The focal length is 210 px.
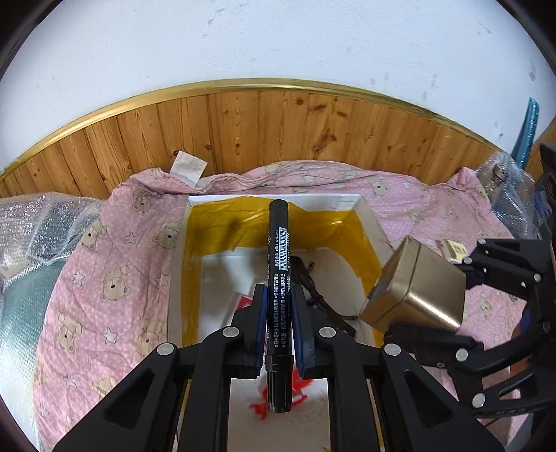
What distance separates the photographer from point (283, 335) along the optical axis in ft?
0.347

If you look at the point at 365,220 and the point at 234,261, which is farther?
the point at 234,261

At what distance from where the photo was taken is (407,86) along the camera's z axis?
313 mm

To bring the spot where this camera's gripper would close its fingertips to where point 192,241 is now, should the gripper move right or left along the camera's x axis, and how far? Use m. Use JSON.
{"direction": "left", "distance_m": 0.103}

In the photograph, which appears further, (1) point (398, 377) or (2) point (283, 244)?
(2) point (283, 244)

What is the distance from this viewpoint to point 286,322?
109 millimetres

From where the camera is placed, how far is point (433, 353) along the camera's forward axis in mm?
75

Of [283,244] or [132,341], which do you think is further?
[132,341]

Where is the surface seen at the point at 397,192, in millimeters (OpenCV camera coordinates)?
(285, -102, 447)

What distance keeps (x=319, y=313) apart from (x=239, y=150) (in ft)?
1.222

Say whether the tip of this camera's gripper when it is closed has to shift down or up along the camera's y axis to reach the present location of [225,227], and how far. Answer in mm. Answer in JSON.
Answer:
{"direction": "up", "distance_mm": 45}

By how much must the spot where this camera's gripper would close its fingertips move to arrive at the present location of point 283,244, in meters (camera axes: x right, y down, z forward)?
(0.003, -0.029, 0.001)

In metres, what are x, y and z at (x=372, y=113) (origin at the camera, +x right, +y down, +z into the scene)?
(0.196, -0.254, 0.361)

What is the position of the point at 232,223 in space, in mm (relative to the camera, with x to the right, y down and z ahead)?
(-59, -15, 271)

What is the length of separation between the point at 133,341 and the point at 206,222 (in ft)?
0.671

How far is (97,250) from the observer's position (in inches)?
10.68

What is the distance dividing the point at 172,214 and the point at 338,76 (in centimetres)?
40.9

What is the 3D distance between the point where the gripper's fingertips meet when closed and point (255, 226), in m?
0.161

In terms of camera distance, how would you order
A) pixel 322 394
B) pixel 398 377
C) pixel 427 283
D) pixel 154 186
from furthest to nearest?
pixel 154 186
pixel 322 394
pixel 427 283
pixel 398 377

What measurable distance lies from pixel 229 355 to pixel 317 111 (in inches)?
16.06

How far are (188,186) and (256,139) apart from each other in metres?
0.158

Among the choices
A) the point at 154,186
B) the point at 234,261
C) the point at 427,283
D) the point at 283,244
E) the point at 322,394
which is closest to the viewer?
the point at 427,283

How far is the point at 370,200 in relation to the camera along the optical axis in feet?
1.409

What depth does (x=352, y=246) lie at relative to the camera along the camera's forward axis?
0.294 metres

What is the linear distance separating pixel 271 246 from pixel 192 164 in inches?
11.96

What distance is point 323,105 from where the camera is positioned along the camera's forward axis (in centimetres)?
34.3

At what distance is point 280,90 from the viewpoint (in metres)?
0.313
